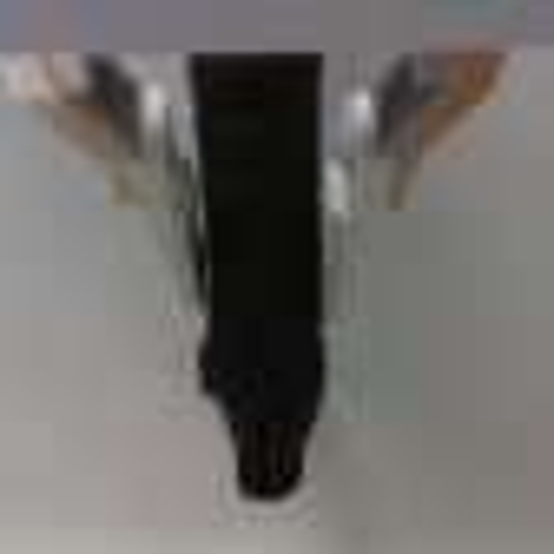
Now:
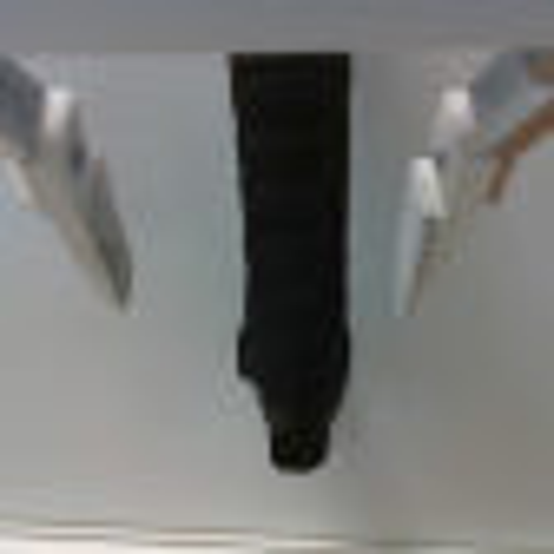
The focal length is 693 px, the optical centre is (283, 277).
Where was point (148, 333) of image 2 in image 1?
out of view
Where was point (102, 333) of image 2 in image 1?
out of view
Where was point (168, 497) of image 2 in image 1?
out of view
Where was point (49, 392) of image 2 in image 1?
out of view
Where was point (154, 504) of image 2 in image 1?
out of view
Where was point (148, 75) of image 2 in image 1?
out of view
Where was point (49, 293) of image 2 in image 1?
out of view
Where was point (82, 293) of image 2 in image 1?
out of view
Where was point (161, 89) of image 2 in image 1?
out of view
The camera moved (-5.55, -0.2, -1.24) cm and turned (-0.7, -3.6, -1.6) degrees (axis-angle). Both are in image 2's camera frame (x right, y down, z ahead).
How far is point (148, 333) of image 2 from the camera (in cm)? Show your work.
Same point in image 1: out of view, so can't triangulate
Depth by eye ~ 27.8 cm
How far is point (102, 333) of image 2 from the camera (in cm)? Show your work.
Same point in image 1: out of view, so can't triangulate
Depth by eye ~ 28.1 cm
